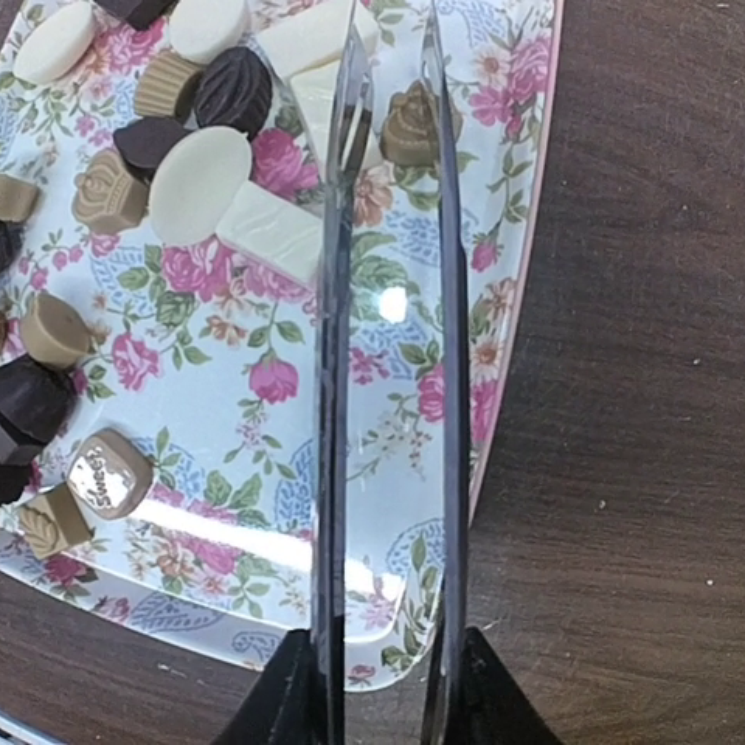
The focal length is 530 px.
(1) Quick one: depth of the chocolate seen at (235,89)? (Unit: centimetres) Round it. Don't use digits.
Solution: Fifteen centimetres
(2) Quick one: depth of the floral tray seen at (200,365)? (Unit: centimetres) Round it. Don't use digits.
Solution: Sixteen centimetres
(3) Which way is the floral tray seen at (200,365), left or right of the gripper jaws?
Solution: Left
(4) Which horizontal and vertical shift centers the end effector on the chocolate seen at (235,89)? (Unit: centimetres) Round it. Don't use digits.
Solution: Left: five centimetres and up: eleven centimetres
